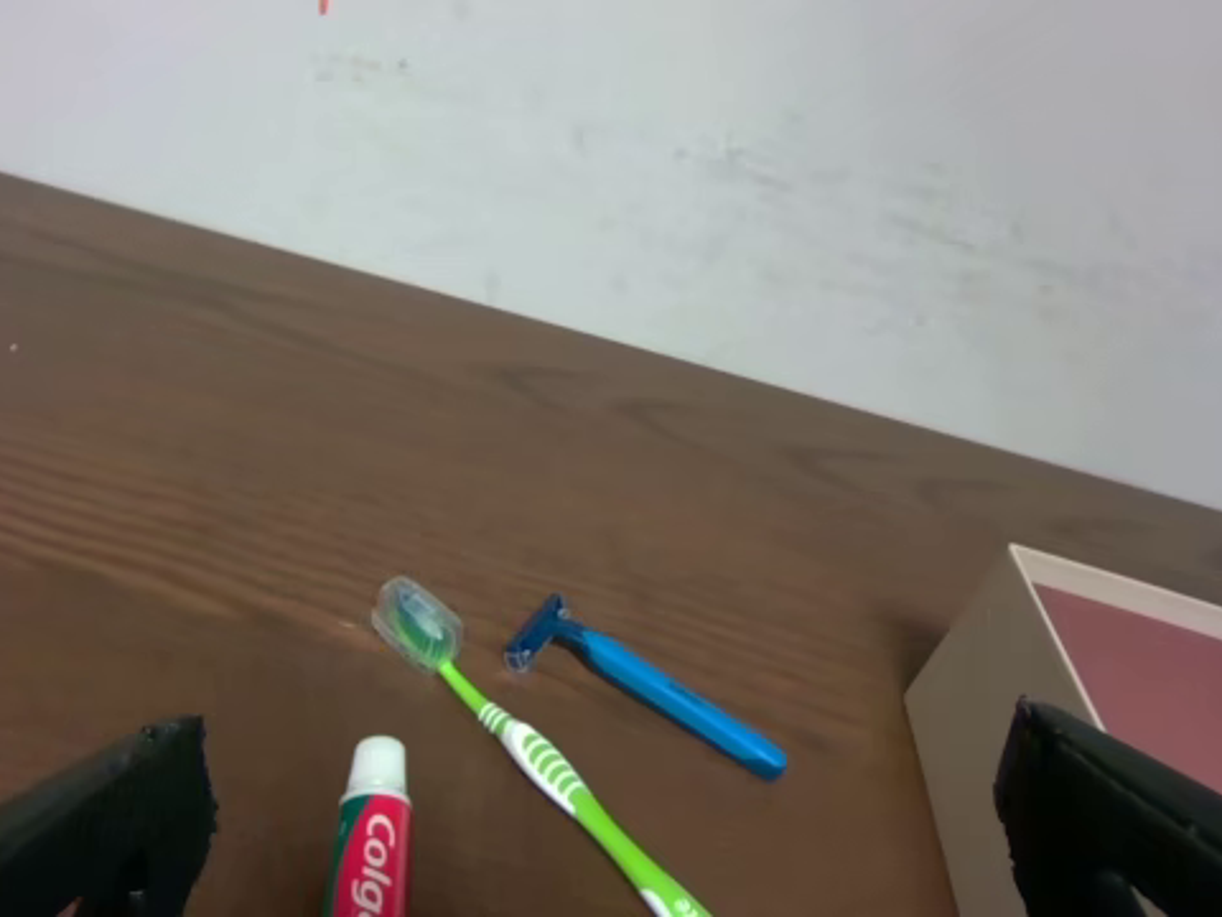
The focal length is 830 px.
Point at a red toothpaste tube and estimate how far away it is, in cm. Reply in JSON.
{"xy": [375, 811], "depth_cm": 23.8}
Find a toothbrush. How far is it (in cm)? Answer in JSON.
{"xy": [421, 627], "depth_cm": 31.4}
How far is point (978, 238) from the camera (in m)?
0.567
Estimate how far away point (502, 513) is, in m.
0.411
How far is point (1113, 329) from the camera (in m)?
0.597
